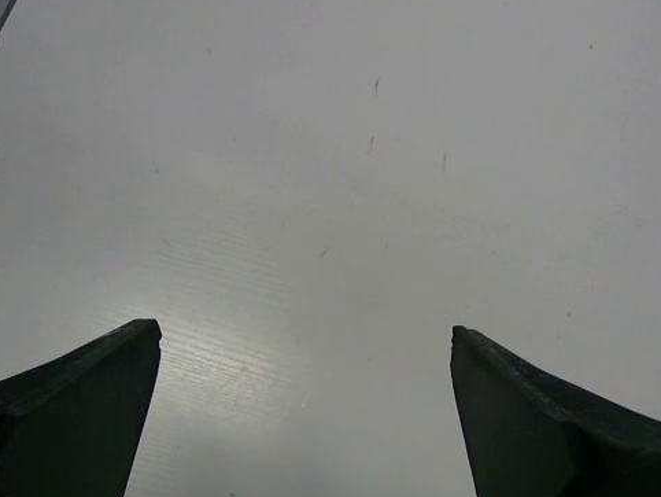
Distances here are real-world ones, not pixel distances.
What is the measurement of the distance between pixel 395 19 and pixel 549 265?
0.25m

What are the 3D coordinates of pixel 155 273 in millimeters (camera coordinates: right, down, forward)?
(-125, 18, 382)

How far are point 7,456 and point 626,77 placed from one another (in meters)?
0.58

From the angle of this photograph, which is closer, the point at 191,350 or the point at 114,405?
the point at 114,405

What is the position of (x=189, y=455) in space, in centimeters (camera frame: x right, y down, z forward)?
(-9.3, 13.7, 34.9)

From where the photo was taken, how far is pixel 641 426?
0.08 meters

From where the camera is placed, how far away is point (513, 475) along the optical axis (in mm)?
98

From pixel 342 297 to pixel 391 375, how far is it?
68 mm

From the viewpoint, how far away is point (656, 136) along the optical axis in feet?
1.64

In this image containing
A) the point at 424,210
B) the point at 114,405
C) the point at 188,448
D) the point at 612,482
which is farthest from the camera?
the point at 424,210

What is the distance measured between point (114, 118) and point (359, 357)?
0.26 m

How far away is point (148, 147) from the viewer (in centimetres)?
41.0

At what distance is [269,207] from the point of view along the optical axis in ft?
1.35

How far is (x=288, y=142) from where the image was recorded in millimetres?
432

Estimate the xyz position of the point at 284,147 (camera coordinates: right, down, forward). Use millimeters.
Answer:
(-36, -79, 430)

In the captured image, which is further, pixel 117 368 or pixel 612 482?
pixel 117 368

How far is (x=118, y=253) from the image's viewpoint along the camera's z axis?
38.2 centimetres

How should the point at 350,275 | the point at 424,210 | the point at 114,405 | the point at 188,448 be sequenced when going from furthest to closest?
1. the point at 424,210
2. the point at 350,275
3. the point at 188,448
4. the point at 114,405

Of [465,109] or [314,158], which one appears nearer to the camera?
[314,158]

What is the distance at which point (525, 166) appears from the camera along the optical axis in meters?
0.47

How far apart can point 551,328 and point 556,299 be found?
0.080ft

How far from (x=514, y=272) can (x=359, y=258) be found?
127mm

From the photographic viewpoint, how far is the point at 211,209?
40.4cm
